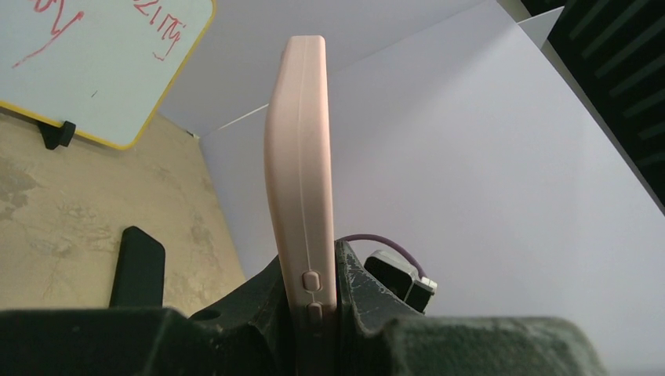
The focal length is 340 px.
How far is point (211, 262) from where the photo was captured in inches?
26.61

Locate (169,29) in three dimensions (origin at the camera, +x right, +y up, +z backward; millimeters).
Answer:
(-239, 231, -475)

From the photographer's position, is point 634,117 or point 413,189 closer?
point 413,189

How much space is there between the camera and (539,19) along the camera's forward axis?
1087 mm

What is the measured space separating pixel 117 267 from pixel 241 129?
0.582 meters

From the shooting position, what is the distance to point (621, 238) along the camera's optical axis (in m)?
0.731

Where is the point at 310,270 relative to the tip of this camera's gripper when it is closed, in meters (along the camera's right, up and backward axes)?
(0.001, 0.006, 0.068)

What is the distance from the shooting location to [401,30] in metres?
0.902

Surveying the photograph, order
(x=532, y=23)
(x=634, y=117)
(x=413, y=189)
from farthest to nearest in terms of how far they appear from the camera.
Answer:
(x=634, y=117), (x=532, y=23), (x=413, y=189)

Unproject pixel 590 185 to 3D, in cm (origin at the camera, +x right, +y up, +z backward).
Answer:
(58.2, 1.4, -76.5)

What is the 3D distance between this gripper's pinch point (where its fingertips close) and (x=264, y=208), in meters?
0.742

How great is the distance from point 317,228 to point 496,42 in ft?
3.277

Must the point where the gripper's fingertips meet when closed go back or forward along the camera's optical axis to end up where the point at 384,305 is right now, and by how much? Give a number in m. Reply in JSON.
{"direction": "back", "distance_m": 0.068}

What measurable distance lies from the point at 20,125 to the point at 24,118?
1.6 cm

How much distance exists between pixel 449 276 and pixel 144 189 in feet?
2.130

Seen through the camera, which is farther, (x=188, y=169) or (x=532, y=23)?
(x=532, y=23)

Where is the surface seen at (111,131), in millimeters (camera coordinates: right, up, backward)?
(-322, 85, -476)

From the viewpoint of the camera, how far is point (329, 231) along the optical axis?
76 millimetres

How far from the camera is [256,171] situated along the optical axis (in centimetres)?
90.1

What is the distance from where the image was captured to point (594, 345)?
0.700m

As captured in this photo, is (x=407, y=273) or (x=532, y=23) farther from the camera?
(x=532, y=23)

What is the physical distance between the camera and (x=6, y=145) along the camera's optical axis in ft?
1.174

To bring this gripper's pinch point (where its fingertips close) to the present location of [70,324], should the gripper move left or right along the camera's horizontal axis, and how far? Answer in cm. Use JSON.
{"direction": "left", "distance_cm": 1.8}

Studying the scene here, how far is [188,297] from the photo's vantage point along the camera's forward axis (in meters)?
0.549

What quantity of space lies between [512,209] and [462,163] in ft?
0.514

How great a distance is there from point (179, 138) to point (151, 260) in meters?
0.401

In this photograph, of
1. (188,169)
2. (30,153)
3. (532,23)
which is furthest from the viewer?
(532,23)
